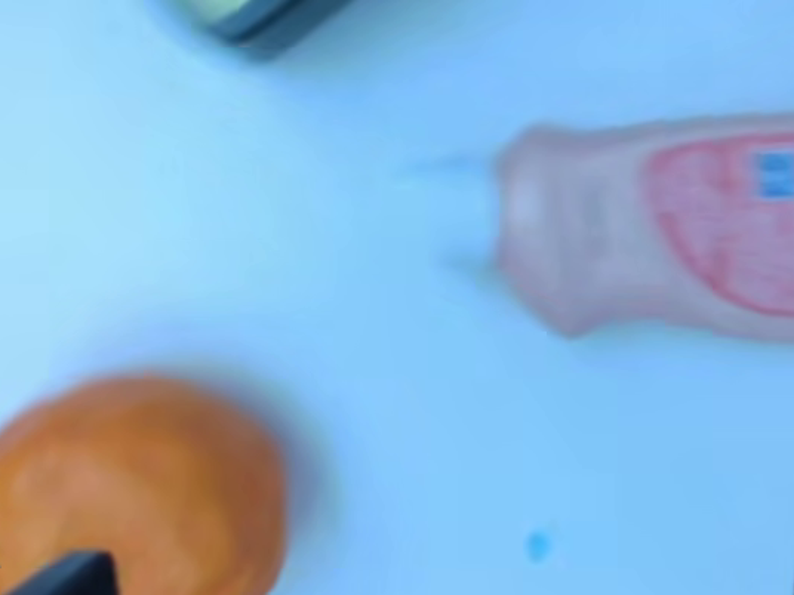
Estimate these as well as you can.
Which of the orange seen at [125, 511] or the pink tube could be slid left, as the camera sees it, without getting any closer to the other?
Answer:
The orange
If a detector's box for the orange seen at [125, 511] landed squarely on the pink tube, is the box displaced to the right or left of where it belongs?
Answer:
Right
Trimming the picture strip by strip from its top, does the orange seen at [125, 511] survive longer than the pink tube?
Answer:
Yes
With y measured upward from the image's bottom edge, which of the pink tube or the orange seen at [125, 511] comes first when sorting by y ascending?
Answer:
The orange
